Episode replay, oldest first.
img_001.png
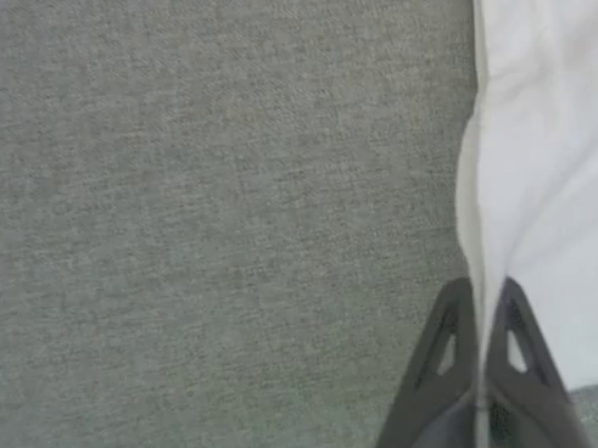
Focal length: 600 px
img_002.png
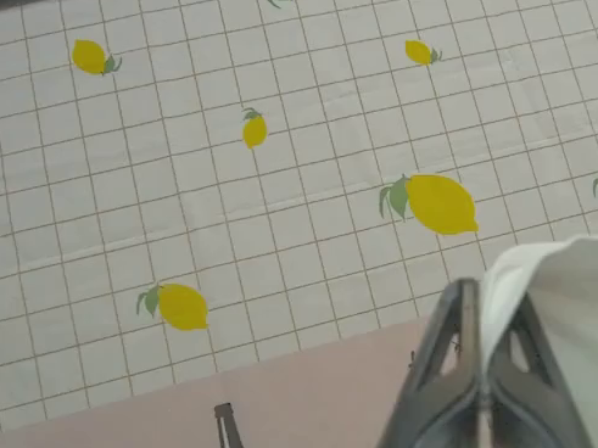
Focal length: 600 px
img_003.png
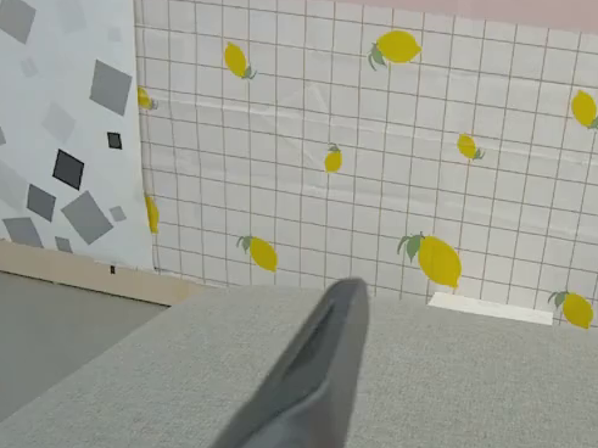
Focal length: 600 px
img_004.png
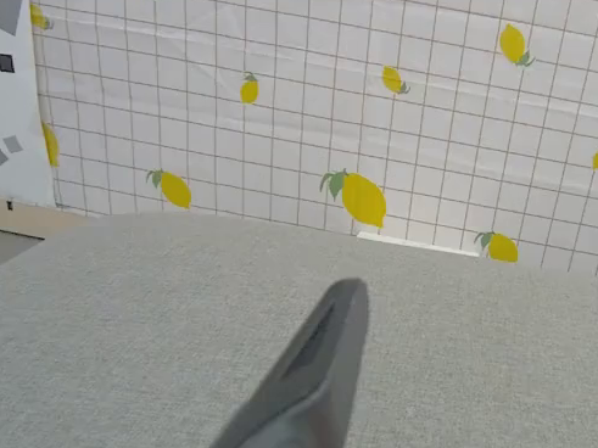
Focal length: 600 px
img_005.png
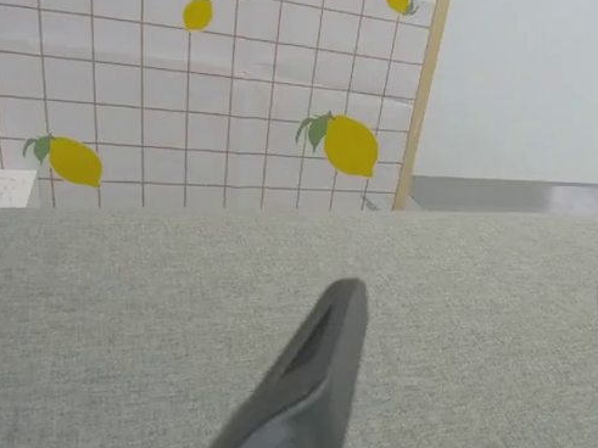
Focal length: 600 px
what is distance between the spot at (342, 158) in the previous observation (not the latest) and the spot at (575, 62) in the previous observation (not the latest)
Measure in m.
0.419m or so.
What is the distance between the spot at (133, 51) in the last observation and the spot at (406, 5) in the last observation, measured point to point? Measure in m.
About 0.335m apart.
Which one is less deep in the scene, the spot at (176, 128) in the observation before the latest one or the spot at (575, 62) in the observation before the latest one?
The spot at (575, 62) in the observation before the latest one, I think.
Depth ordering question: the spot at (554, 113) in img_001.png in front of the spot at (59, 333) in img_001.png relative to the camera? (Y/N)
Y
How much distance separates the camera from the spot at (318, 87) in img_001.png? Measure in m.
I'd say 0.162m.
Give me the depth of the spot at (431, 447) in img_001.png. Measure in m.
It's 0.069m away.
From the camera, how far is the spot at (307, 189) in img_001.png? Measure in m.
0.159m, roughly.
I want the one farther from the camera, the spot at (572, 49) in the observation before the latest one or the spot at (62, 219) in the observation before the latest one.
The spot at (62, 219) in the observation before the latest one is farther.
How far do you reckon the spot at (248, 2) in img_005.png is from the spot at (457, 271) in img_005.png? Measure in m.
Straight line: 0.557m.
